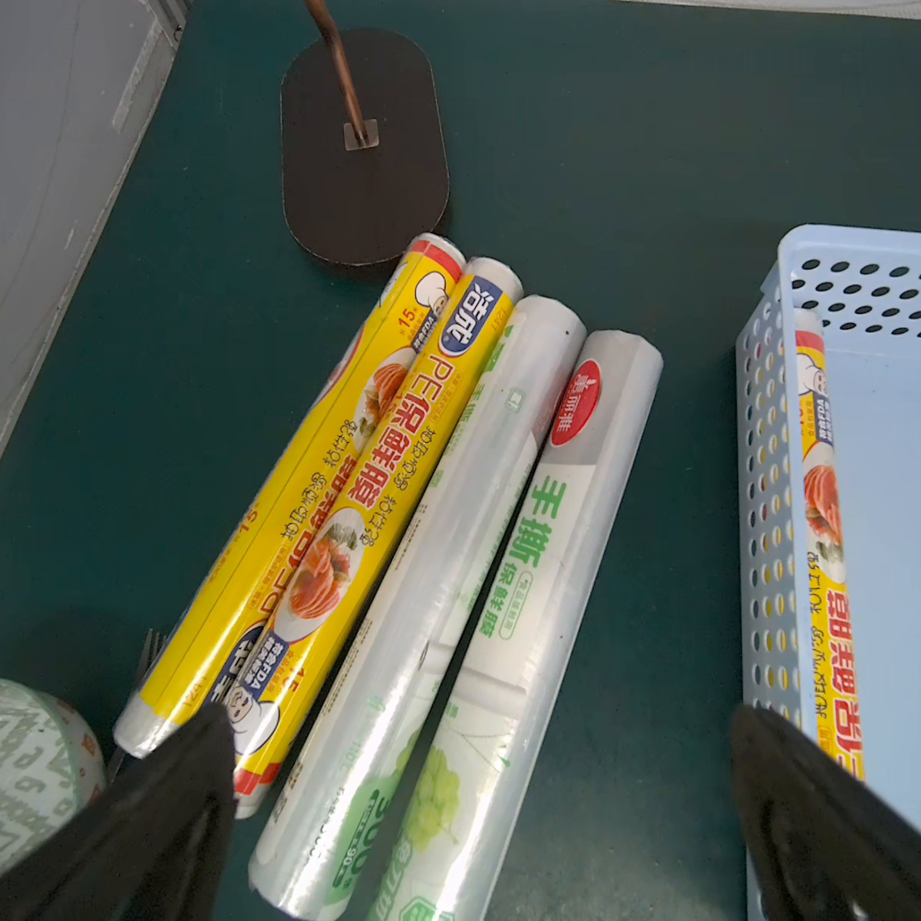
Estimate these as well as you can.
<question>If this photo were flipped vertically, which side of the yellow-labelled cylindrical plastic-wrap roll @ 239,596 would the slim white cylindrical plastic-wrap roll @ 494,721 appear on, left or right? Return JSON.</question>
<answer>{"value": "right"}</answer>
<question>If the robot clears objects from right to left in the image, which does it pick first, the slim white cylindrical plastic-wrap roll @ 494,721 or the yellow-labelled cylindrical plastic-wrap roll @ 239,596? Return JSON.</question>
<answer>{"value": "the slim white cylindrical plastic-wrap roll"}</answer>
